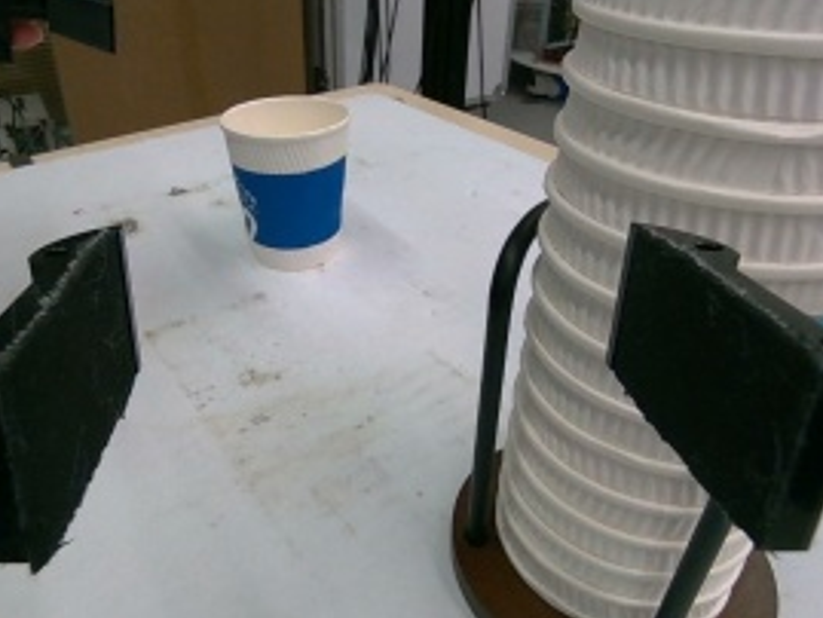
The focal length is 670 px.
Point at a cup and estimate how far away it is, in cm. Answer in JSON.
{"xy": [292, 151], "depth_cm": 37.8}
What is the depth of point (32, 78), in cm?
236.5
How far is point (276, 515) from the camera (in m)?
0.26
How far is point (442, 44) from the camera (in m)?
1.54
